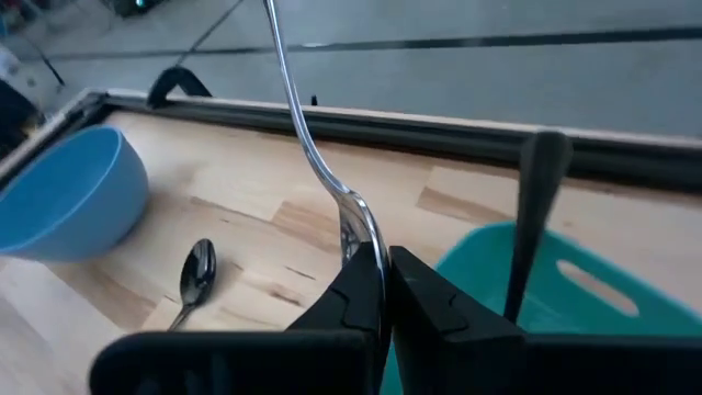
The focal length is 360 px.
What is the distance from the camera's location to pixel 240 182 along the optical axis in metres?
0.354

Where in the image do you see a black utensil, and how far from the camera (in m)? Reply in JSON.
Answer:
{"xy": [535, 209], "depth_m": 0.160}

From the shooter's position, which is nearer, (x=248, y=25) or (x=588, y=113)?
(x=588, y=113)

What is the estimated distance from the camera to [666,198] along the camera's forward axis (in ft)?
0.683

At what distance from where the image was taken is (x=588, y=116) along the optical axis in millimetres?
1314

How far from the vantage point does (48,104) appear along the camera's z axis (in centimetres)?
328.2

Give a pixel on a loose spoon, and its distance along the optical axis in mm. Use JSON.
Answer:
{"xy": [196, 273], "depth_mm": 281}

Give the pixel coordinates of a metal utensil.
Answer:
[296,110]

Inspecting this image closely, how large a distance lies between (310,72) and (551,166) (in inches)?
85.84

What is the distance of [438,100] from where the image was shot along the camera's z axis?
1647 millimetres

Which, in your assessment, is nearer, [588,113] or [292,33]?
[588,113]

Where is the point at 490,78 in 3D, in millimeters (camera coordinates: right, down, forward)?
(636, -549, 1613)

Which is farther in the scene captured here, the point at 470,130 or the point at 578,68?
the point at 578,68

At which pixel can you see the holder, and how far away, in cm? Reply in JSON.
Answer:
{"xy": [580, 291], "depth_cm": 16.5}

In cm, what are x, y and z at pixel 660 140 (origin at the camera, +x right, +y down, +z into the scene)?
(19.2, -3.6, 21.9)

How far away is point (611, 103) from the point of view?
1.313 m

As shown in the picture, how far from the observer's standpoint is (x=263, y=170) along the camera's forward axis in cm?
35.2

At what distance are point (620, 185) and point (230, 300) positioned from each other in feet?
0.918

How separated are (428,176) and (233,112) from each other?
24.6cm

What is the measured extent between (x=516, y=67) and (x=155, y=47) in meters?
3.157

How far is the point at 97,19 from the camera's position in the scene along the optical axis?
13.782 feet
